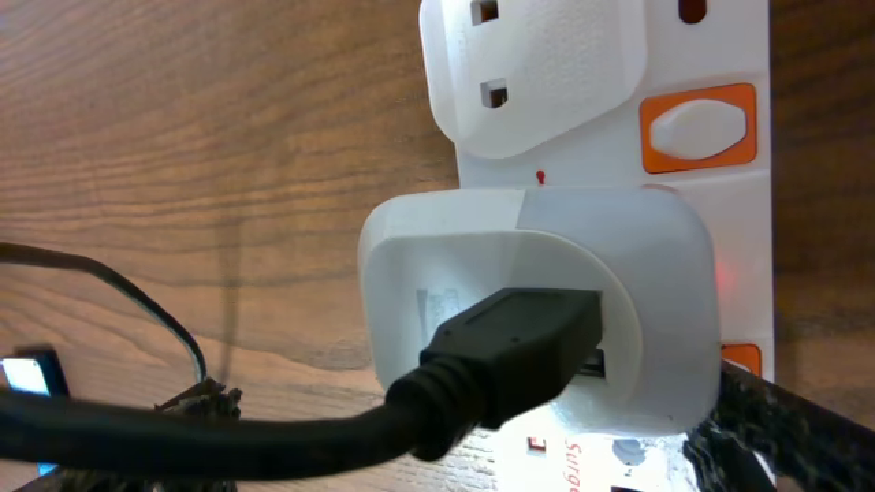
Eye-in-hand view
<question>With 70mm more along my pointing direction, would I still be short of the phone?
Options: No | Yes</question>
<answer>Yes</answer>
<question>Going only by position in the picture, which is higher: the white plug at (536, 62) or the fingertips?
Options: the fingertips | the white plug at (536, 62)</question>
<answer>the white plug at (536, 62)</answer>
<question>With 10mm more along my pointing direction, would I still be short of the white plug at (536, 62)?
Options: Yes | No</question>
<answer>Yes</answer>
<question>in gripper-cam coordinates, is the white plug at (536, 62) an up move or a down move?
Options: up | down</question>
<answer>up</answer>
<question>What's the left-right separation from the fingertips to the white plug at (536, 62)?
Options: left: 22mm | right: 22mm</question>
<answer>right: 22mm</answer>
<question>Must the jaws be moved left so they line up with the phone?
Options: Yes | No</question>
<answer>Yes</answer>
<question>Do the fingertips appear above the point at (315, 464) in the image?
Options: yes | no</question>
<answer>yes</answer>
